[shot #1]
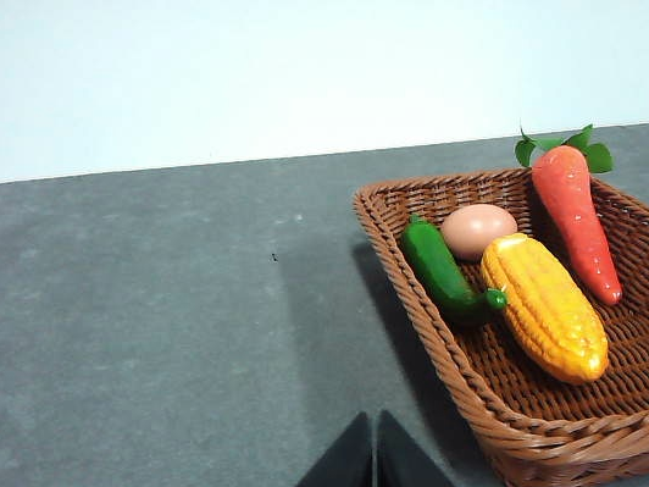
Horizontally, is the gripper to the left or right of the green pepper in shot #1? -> left
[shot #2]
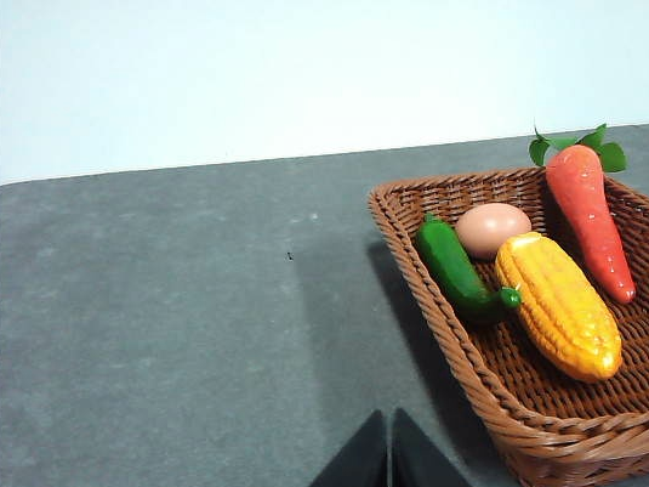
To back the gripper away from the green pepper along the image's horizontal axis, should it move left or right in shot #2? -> left
